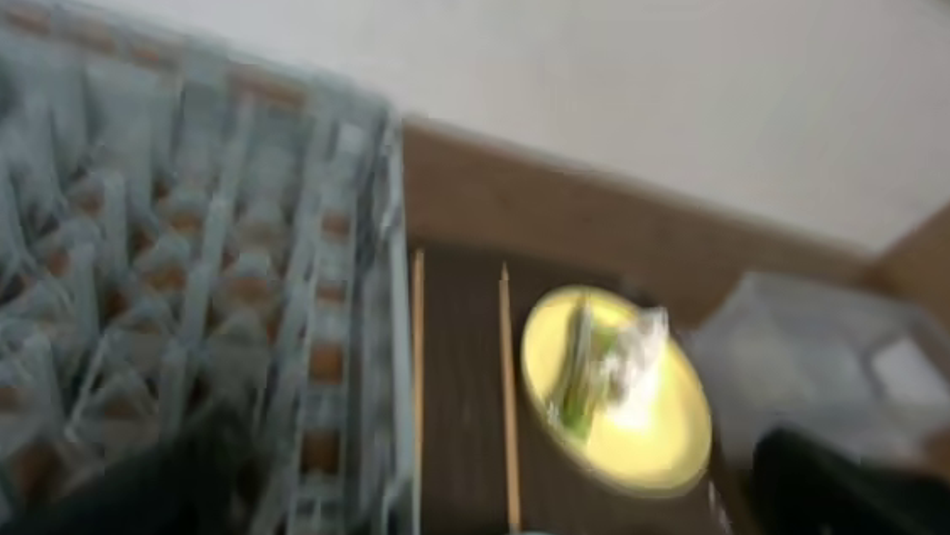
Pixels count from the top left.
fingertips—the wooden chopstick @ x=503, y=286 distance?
~41.5 cm.
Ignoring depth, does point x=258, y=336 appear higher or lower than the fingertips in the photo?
Higher.
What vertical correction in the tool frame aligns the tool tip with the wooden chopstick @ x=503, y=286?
Down 17.3 cm.
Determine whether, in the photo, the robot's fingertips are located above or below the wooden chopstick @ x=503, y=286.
Below.
